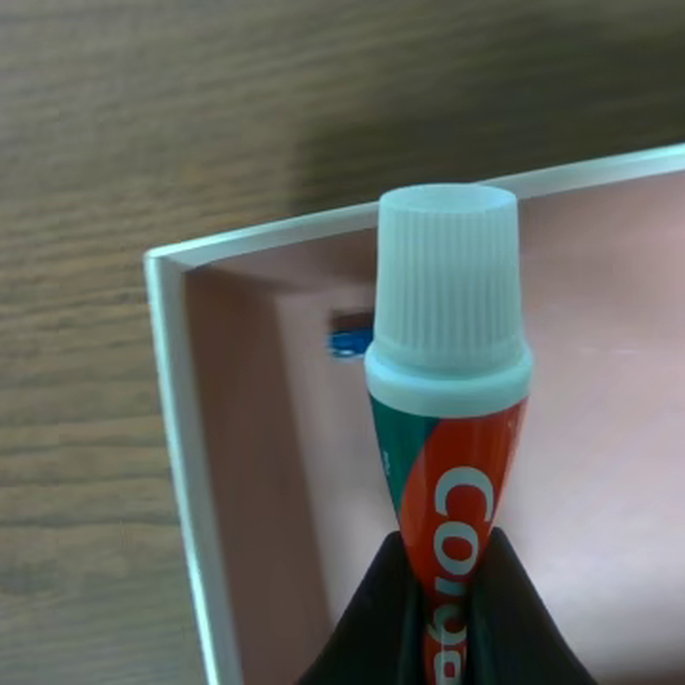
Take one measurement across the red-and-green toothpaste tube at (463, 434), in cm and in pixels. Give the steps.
Actual size: about 1.6 cm
Endpoints: (377, 434), (516, 434)
Size in pixels = 516 - 377 = 139 px
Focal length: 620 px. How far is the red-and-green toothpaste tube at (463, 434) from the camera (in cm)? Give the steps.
Depth = focal length * actual size / size in pixels = 620 * 1.6 / 139 = 7.1 cm
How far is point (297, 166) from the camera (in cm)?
21.2
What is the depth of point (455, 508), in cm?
6.8
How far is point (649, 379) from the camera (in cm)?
20.4
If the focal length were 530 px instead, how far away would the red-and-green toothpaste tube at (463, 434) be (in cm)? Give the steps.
Depth = focal length * actual size / size in pixels = 530 * 1.6 / 139 = 6.1 cm
